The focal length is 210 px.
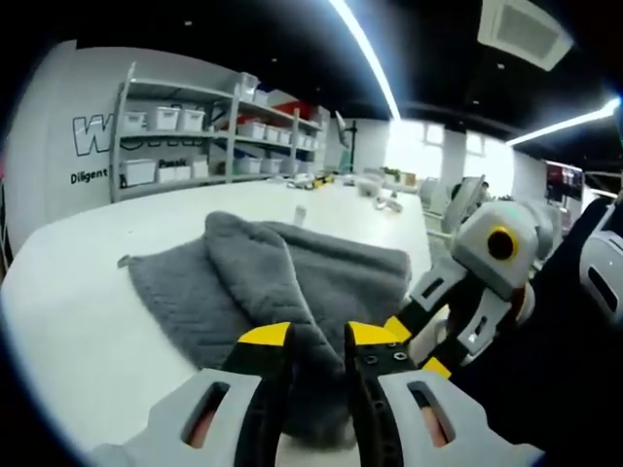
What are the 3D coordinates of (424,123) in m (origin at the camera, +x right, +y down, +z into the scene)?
(3.040, -3.025, 4.577)

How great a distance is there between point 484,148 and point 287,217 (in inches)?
236.57

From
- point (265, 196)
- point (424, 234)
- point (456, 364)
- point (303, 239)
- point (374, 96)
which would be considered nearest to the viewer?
point (456, 364)

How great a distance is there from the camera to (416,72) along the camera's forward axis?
256.6cm

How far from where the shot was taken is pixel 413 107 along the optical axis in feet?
13.30

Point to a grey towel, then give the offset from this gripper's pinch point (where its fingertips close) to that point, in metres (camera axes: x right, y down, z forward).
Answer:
[243,282], offset (-0.076, 0.005, 0.087)

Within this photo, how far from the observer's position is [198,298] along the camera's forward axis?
191 mm

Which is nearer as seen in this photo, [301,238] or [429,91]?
[301,238]

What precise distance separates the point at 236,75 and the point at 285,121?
1548 millimetres

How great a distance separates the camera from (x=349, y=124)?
18.633 ft

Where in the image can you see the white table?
(78,322)

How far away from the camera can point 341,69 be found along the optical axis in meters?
2.95

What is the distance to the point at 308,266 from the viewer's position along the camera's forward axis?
0.946ft

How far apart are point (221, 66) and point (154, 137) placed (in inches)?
65.52

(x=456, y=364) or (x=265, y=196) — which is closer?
(x=456, y=364)

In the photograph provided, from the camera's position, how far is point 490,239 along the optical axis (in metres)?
0.11

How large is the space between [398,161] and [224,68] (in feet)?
15.91

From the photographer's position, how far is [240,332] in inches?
6.34

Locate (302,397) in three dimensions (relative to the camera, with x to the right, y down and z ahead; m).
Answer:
(-0.009, 0.115, 0.110)
